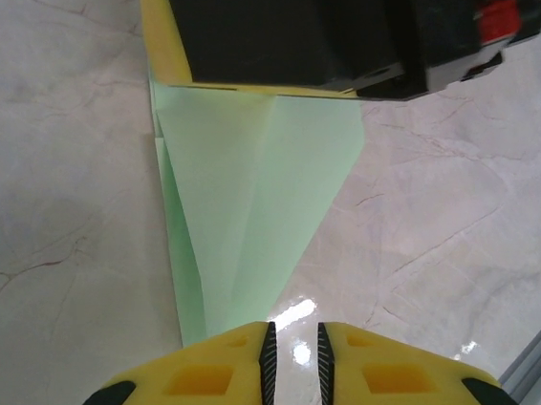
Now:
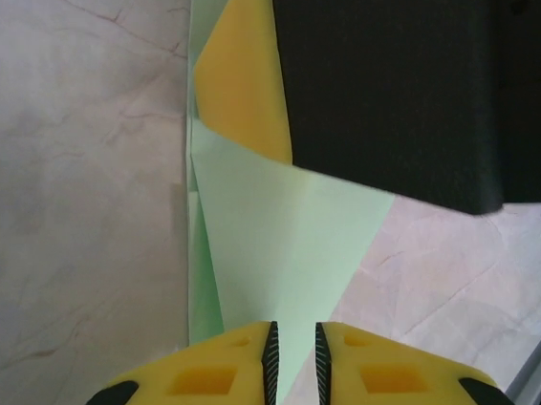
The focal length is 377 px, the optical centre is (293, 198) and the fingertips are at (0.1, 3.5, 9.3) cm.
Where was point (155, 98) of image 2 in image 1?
[121, 69]
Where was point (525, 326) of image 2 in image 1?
out of view
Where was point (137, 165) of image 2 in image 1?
[111, 121]
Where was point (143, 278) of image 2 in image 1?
[126, 206]
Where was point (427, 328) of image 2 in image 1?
[422, 267]
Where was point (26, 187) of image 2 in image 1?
[27, 138]
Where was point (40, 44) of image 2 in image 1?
[26, 36]
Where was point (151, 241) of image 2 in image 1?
[129, 177]
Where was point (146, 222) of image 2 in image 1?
[123, 162]
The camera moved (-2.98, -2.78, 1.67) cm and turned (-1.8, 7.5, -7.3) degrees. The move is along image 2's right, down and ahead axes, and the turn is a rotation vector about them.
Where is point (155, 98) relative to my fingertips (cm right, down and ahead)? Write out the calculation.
In image 1: (121, 69)
Lens distortion: small
With the camera's turn undone = (121, 69) rotated by (1.8, -7.5, 7.3) degrees = (75, 20)
Disparity in x = 75 - 155 = -80 px
Pixels from centre = 75 - 293 = -218 px
Depth = (focal length × move right - pixels from centre × move ahead) / disparity = (377 × (-2.98) - (-218) × 1.67) / (-80) = (-1123.46 - (-364.06)) / (-80) = -759.4 / (-80) = 9.5 cm
Right of the camera = (x - centre x) × depth / focal length = (155 - 293) × 9.5 / 377 = -3.5 cm
Down from the camera = (y - centre y) × depth / focal length = (98 - 198) × 9.5 / 377 = -2.5 cm
Offset = (right, down, depth) - fingertips = (-3.5, -2.5, 9.5) - (0.1, 3.5, 9.3) = (-3.6, -6.0, 0.2) cm
Between the fingers? no
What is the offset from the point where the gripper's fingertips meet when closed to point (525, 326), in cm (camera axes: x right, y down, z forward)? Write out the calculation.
In image 1: out of view, so can't triangulate
Depth by eye ≈ 27.2 cm
Right of the camera ≈ 17.0 cm
Down from the camera ≈ 9.3 cm
Offset = (right, down, depth) - fingertips = (17.0, 9.3, 27.2) - (0.1, 3.5, 9.3) = (16.9, 5.8, 17.9) cm
Between the fingers? no
